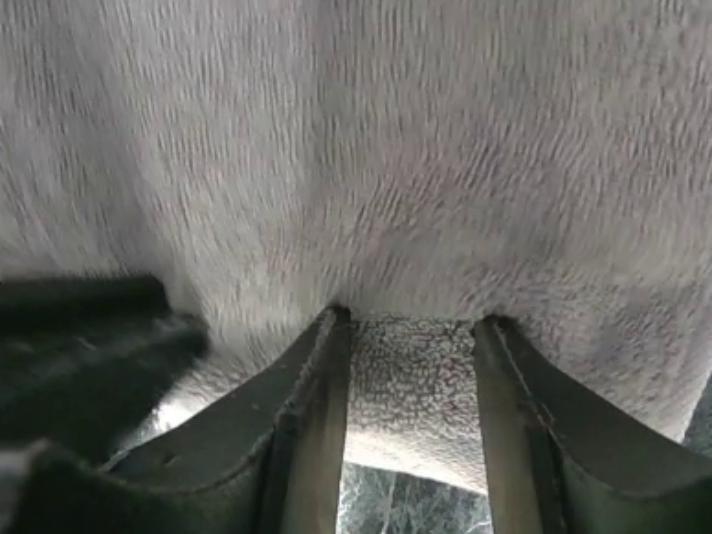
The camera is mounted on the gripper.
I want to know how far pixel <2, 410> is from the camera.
around 0.120 m
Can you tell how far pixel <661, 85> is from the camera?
around 0.112 m
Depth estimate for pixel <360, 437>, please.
around 0.169 m
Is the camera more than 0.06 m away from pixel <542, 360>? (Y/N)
Y
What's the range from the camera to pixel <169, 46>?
around 0.137 m
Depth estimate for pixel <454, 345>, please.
around 0.148 m
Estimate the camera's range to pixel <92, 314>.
around 0.152 m
